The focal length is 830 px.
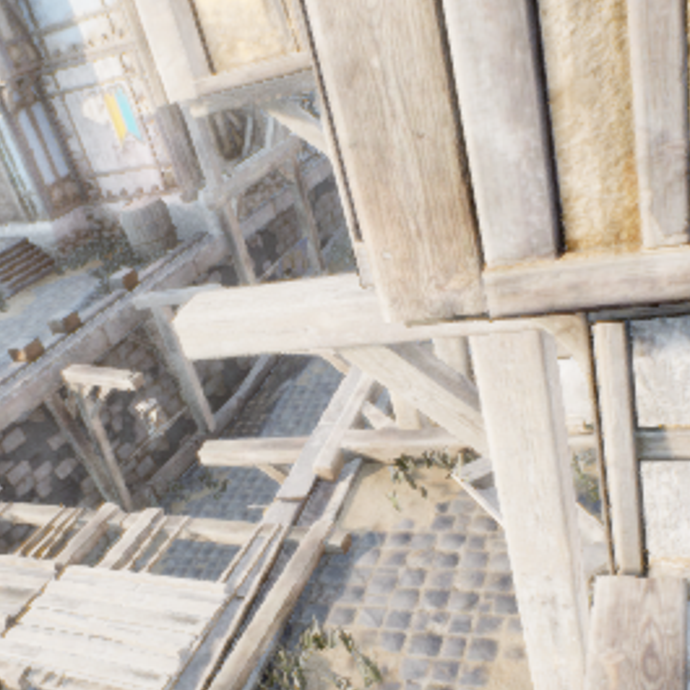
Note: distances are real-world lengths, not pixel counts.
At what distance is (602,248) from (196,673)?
565 cm

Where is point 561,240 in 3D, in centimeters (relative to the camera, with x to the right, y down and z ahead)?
(49, -22, 202)

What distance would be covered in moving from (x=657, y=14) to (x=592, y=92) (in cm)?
19

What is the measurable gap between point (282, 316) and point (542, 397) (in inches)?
40.5

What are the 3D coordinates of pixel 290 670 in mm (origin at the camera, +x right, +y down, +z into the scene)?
(-450, 2638, 6408)

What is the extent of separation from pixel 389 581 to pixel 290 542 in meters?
1.13

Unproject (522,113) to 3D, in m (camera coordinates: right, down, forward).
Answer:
(0.37, -0.48, 1.90)

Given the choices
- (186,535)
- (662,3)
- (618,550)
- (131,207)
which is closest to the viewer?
(662,3)

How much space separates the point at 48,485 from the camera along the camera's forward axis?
1366 centimetres

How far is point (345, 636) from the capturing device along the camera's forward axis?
6.42m

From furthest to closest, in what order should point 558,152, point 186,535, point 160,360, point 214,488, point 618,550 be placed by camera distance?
point 160,360
point 214,488
point 186,535
point 618,550
point 558,152

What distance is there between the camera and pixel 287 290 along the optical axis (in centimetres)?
342

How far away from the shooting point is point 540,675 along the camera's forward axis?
151 inches

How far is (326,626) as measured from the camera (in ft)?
22.5

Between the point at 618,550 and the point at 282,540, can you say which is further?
the point at 282,540

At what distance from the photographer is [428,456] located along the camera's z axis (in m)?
8.50

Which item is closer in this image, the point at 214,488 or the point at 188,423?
the point at 214,488

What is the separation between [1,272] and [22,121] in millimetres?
3269

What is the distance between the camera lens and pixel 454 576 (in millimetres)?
7058

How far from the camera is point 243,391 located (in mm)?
17733

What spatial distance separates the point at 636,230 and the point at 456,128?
46 centimetres

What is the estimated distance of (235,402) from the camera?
686 inches
